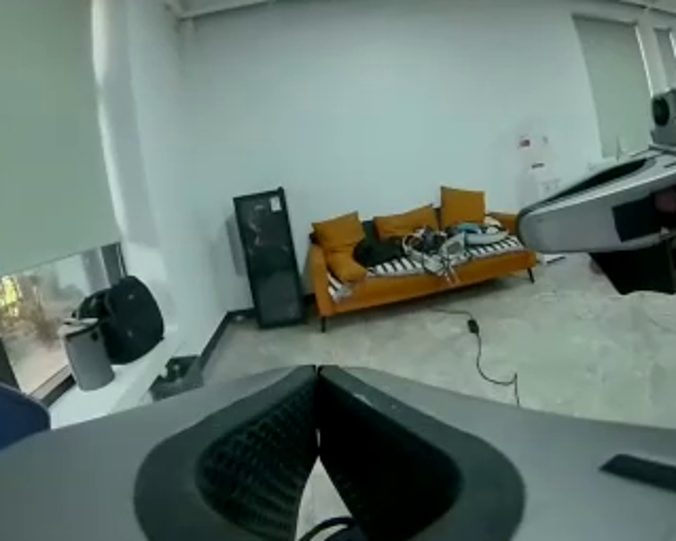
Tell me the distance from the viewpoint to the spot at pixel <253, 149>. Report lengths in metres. around 2.72 meters
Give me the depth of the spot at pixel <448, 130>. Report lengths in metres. around 2.89 meters
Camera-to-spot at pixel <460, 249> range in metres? around 2.48 meters
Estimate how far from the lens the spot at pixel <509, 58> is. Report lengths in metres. around 2.76 meters
